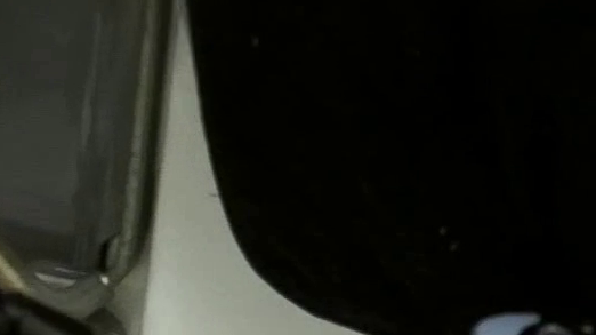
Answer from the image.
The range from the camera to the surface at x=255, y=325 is 26 cm.
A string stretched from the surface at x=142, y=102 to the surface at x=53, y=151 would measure 4 cm.
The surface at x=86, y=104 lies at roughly 26 cm from the camera.
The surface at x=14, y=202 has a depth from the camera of 28 cm.
